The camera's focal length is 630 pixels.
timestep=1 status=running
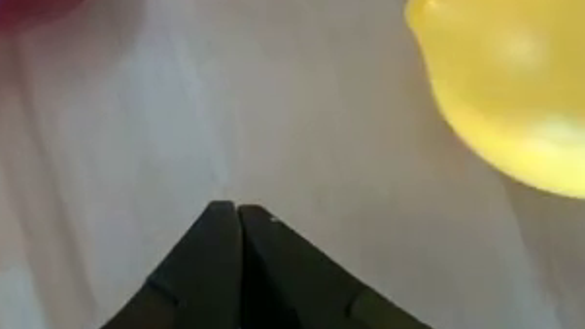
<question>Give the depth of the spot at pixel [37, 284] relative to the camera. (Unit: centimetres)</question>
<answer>12.0</answer>
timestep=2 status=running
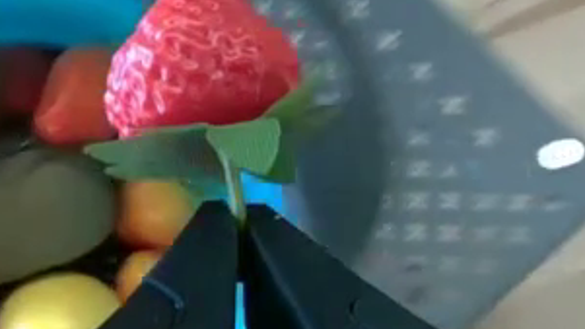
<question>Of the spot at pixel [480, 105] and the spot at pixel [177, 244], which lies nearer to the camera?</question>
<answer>spot at pixel [177, 244]</answer>
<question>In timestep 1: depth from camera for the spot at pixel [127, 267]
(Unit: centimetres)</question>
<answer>12.2</answer>
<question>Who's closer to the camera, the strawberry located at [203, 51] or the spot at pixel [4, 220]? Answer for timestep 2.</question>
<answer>strawberry located at [203, 51]</answer>
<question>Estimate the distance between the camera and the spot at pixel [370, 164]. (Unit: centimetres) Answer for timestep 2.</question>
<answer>22.8</answer>
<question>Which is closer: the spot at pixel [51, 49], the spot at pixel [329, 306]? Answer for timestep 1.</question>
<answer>spot at pixel [329, 306]</answer>
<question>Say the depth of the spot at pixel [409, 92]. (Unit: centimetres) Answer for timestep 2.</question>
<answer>22.8</answer>
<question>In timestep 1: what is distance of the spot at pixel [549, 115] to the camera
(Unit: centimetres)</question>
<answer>10.0</answer>
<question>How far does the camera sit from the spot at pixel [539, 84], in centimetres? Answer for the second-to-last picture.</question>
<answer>9.9</answer>
